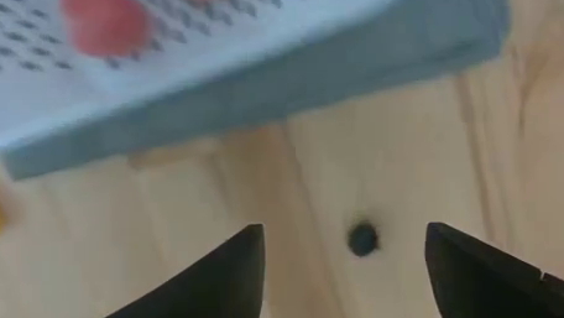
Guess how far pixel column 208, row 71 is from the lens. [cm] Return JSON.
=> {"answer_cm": 9.6}
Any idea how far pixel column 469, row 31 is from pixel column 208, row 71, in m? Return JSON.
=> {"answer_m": 0.118}
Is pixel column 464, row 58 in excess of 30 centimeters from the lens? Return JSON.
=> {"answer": false}
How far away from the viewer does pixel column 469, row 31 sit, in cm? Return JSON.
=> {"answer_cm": 16.0}
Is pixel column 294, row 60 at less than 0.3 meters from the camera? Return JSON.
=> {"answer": true}
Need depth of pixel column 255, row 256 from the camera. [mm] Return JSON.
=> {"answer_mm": 90}
